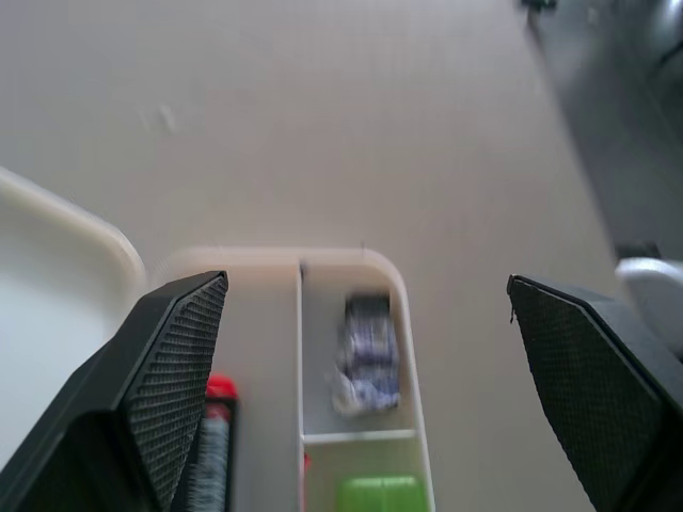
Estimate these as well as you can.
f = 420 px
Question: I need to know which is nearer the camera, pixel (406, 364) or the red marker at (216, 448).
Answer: red marker at (216, 448)

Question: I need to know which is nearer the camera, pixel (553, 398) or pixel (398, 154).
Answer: pixel (553, 398)

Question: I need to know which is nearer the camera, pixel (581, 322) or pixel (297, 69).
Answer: pixel (581, 322)

